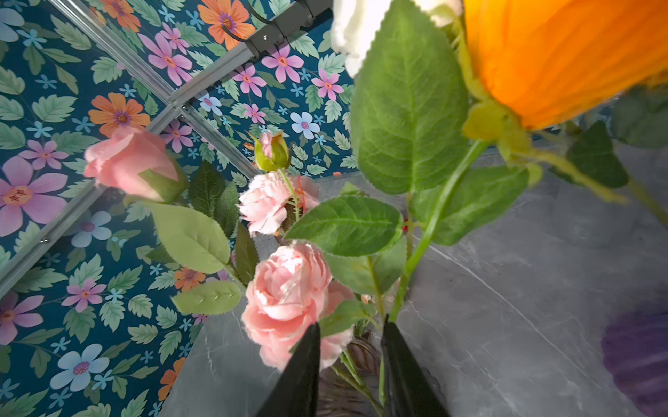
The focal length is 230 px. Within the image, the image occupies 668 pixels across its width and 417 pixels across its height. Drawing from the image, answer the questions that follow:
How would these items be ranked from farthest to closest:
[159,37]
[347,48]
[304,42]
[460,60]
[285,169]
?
1. [159,37]
2. [304,42]
3. [285,169]
4. [347,48]
5. [460,60]

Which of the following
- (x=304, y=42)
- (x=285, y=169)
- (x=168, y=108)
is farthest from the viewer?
(x=168, y=108)

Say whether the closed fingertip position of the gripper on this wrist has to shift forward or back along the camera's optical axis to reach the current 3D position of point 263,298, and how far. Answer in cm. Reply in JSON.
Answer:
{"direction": "forward", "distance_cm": 4.2}

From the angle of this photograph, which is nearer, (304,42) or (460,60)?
(460,60)

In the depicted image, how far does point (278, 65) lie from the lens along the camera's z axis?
560mm

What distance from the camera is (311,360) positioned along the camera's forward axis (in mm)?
73

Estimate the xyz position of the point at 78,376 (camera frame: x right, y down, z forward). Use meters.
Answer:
(-0.624, 0.377, 0.541)

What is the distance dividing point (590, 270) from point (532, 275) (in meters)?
0.069

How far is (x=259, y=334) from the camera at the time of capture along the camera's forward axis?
0.444 feet

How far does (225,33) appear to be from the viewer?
1.745 feet

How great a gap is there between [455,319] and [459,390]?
0.294 ft

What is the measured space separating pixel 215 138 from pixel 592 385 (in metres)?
1.013

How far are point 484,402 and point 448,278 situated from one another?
0.165 m

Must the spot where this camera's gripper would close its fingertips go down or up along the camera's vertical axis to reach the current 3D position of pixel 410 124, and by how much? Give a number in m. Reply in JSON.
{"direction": "up", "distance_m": 0.074}

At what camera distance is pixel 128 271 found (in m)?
0.623

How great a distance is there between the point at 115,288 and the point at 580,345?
0.949 m

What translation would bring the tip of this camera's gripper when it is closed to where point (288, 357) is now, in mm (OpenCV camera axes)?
(-34, 35, 42)

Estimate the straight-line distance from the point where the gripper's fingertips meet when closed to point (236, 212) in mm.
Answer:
165

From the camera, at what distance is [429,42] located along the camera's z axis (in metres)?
0.065

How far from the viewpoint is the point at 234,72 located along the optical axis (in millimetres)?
607

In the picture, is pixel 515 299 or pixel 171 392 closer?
pixel 515 299

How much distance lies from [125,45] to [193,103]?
18.1 centimetres

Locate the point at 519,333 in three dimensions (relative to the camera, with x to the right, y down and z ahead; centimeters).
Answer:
(24.5, 17.9, 33.6)

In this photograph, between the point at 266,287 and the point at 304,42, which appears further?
the point at 304,42

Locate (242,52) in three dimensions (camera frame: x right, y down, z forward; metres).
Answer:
(-0.250, -0.328, 0.548)

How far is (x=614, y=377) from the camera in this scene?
0.884ft

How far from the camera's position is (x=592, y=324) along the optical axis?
0.307 meters
